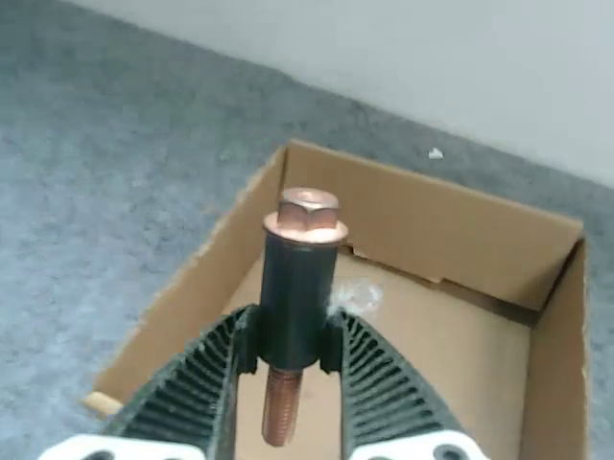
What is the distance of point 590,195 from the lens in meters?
0.292

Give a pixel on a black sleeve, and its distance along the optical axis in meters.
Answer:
[297,287], 0.104 meters

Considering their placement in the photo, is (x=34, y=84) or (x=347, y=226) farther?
(x=34, y=84)

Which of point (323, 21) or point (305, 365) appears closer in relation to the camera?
point (305, 365)

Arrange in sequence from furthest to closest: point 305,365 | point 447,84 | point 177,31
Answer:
point 177,31
point 447,84
point 305,365

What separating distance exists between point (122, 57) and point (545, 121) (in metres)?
0.354

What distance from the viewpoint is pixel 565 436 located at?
149 mm

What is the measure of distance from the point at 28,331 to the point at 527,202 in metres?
0.292

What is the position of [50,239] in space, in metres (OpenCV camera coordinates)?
(-0.152, 0.005, 0.247)

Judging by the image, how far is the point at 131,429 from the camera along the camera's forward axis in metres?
0.077

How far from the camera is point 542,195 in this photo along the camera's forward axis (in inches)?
11.36

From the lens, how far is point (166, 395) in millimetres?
85

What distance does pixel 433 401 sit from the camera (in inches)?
3.39

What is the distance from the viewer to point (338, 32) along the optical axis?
0.337 meters

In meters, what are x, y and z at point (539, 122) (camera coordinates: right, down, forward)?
(0.154, -0.076, 0.303)

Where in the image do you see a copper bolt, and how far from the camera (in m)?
(307,213), 0.099 m

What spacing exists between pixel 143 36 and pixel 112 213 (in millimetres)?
240

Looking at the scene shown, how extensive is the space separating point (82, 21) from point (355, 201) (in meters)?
0.383

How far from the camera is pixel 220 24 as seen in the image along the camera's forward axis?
15.36 inches
